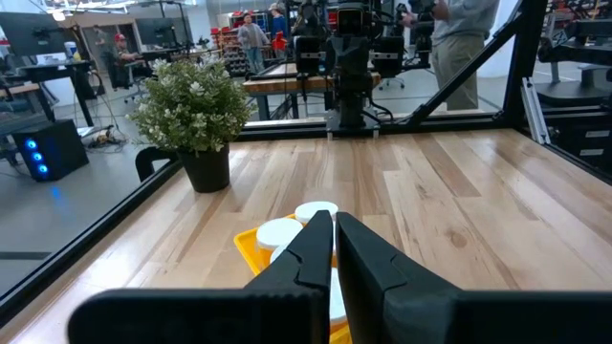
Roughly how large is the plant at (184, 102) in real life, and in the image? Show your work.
Actual size: about 15.4 cm
Opposite edges: (146, 84), (241, 128)
Size in the image = sqrt((241 - 146)^2 + (128 - 84)^2) = 105 px
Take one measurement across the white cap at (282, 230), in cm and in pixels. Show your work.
Actual size: about 4.4 cm
Opposite edges: (257, 241), (300, 223)
Size in the image = sqrt((300 - 257)^2 + (241 - 223)^2) = 47 px
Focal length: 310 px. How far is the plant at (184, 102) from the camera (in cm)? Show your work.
Distance = focal length * actual size / size in the image = 310 * 15.4 / 105 = 45.5 cm
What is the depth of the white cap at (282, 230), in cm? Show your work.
Distance = focal length * actual size / size in the image = 310 * 4.4 / 47 = 29.0 cm
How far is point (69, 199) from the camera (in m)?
2.447
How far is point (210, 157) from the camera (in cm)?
49.9
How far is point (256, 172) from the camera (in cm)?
59.9
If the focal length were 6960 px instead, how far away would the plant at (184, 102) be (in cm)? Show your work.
Distance = focal length * actual size / size in the image = 6960 * 15.4 / 105 = 1020.8 cm
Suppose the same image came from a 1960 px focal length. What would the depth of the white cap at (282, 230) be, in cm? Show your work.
Distance = focal length * actual size / size in the image = 1960 * 4.4 / 47 = 183.5 cm
